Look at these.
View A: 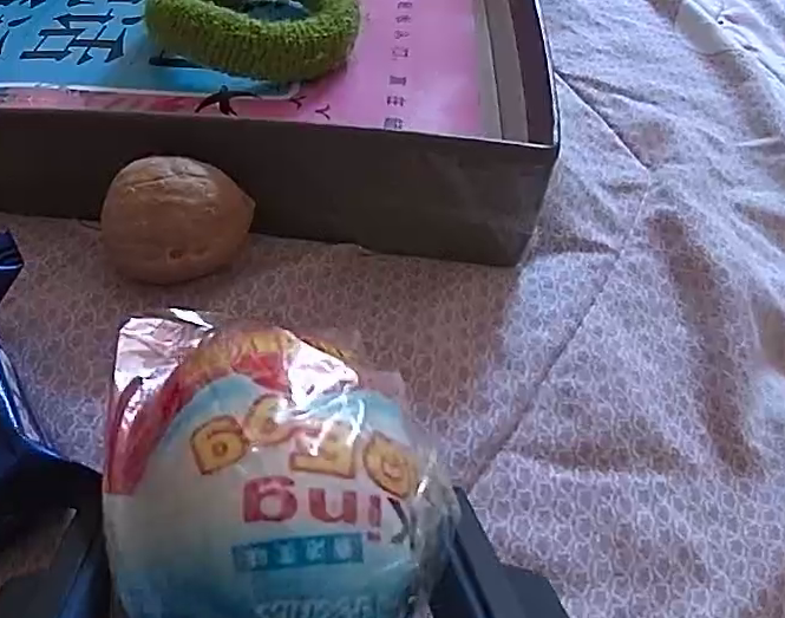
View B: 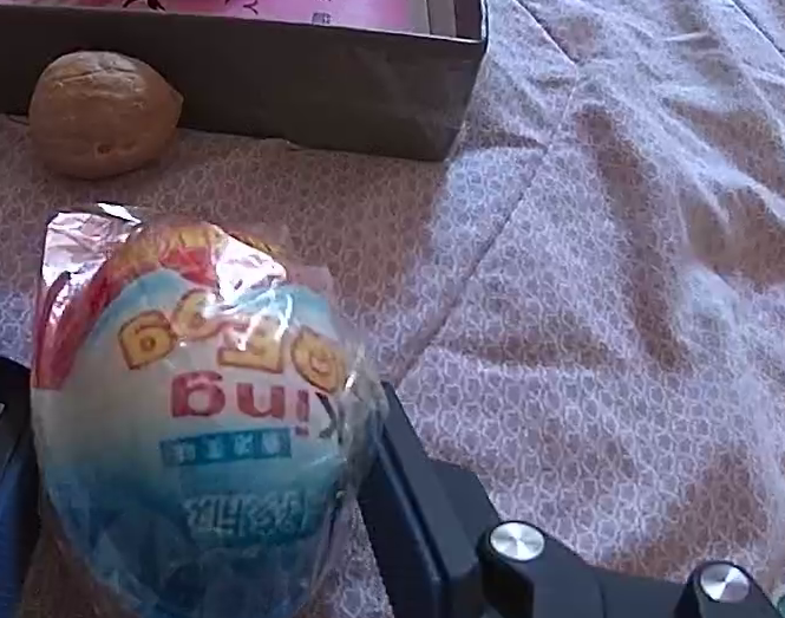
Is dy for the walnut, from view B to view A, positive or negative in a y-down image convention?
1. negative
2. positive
2
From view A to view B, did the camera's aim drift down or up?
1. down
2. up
1
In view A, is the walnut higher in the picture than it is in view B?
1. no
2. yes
1
